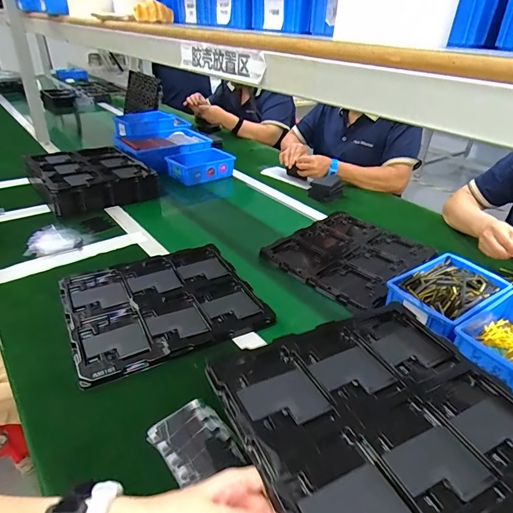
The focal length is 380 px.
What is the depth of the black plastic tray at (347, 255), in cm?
87.6
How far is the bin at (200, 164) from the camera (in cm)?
124.4
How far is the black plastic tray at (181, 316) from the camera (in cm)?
69.5
